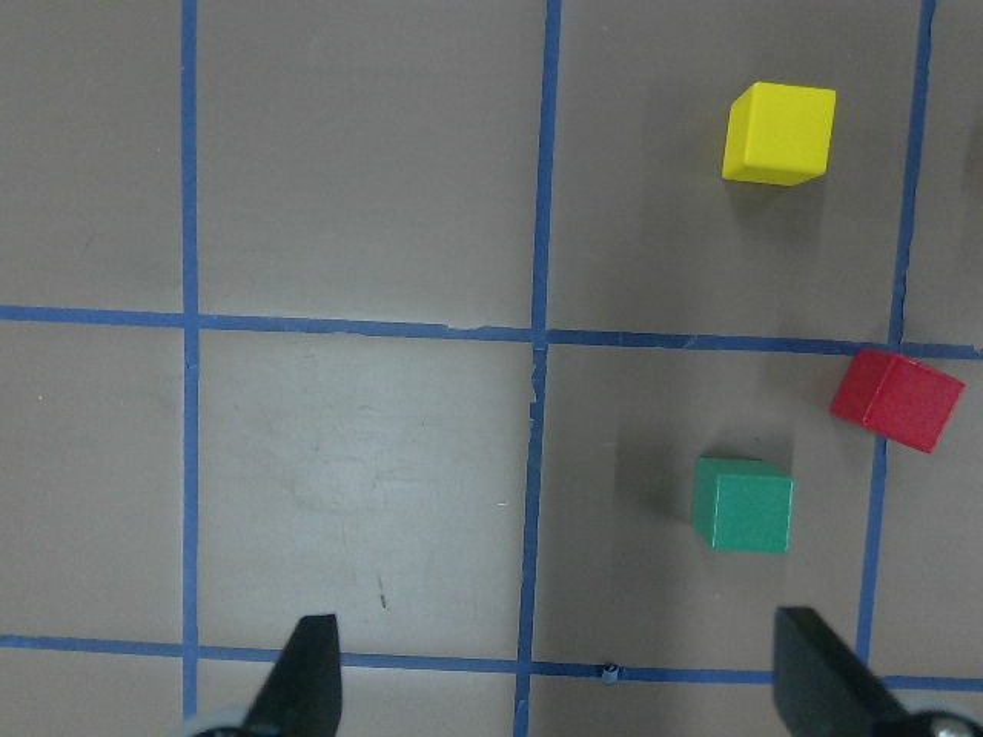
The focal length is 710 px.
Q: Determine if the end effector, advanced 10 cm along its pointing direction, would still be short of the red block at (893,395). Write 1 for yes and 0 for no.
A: 1
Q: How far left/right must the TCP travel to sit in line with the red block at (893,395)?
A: 23.2 cm to the right.
